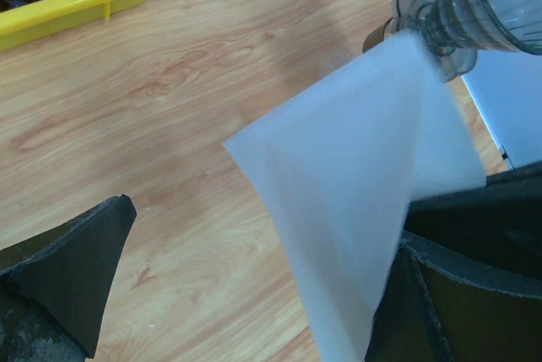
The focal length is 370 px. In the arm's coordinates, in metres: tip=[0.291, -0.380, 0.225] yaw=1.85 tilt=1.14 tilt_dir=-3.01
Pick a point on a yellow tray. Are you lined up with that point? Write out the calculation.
Yellow tray: pixel (37, 16)
Spot straight below the gripper: (229, 205)
Gap right in the picture ≈ -0.113 m
Gap up in the picture ≈ 0.157 m
Picture right, in the arm's axes = (cos(yaw), sin(yaw)) = (cos(1.85), sin(1.85)) = (-0.276, 0.961)
Picture up, in the arm's axes = (-sin(yaw), cos(yaw)) = (-0.961, -0.276)
Move = gap right × picture right + gap up × picture up = -0.113 × (-0.276, 0.961) + 0.157 × (-0.961, -0.276) = (-0.120, -0.152) m
New position = tip + move = (0.291, -0.380) + (-0.120, -0.152) = (0.171, -0.532) m
Distance to move = √((-0.120)² + (-0.152)²) = 0.194 m
Lined up (within 0.02 m)? 0.194 ≥ 0.02, so no
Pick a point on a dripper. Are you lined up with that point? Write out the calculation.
Dripper: pixel (510, 3)
Spot straight below the gripper: (229, 205)
Gap right in the picture ≈ 0.228 m
Gap up in the picture ≈ 0.164 m
Picture right, in the arm's axes = (cos(yaw), sin(yaw)) = (cos(1.85), sin(1.85)) = (-0.276, 0.961)
Picture up, in the arm's axes = (-sin(yaw), cos(yaw)) = (-0.961, -0.276)
Move = gap right × picture right + gap up × picture up = 0.228 × (-0.276, 0.961) + 0.164 × (-0.961, -0.276) = (-0.221, 0.174) m
New position = tip + move = (0.291, -0.380) + (-0.221, 0.174) = (0.070, -0.206) m
Distance to move = √((-0.221)² + 0.174²) = 0.281 m
Lined up (within 0.02 m)? 0.281 ≥ 0.02, so no
